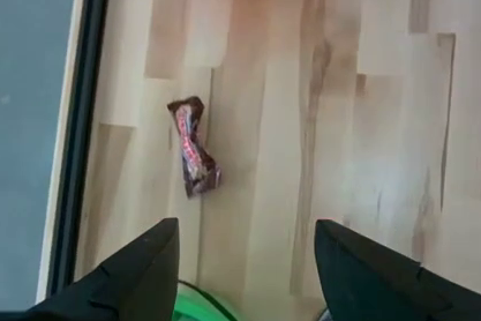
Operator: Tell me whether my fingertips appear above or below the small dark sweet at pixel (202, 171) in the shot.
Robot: The fingertips appear below the small dark sweet at pixel (202, 171) in the shot.
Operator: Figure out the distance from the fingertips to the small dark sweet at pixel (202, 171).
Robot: Measured at the fingertips, my distance to the small dark sweet at pixel (202, 171) is 255 mm.
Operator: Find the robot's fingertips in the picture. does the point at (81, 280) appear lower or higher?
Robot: The point at (81, 280) is lower in the picture.
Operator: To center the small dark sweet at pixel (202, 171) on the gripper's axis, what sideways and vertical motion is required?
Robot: In gripper coordinates, pointing the fingers straight at the small dark sweet at pixel (202, 171) calls for a shift of 23 mm left and 70 mm down.
